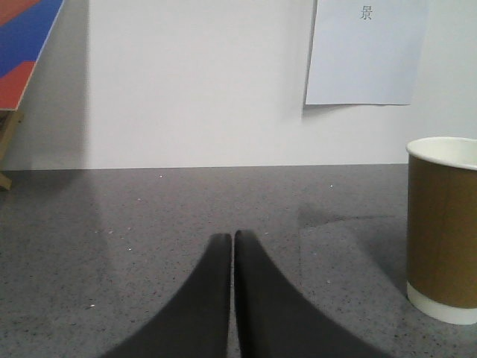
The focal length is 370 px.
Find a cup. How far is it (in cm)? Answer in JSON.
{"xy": [443, 227], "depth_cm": 27.2}
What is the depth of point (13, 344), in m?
0.269
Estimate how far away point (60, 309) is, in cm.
30.6
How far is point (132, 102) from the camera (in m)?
0.659
